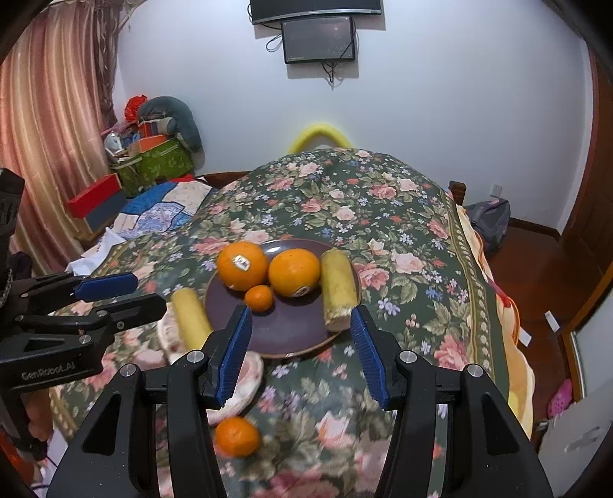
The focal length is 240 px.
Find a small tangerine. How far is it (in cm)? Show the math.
Position in the image: (259, 298)
Edge pixels: (254, 286), (264, 311)
Apparent size = √((264 − 254)² + (311 − 286)²) = 27 px
Actual size ≈ 3.1 cm
Distance = focal length × actual size ÷ apparent size = 240 × 3.1 ÷ 27 = 27.6 cm
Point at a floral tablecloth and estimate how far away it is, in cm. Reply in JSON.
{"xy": [383, 215], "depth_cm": 42.5}
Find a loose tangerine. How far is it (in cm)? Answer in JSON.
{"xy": [236, 437], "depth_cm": 14.0}
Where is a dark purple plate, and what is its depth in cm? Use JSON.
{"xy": [291, 330], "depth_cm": 25.2}
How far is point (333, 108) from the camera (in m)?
1.194
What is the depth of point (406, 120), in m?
1.124
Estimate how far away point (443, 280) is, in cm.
28.5
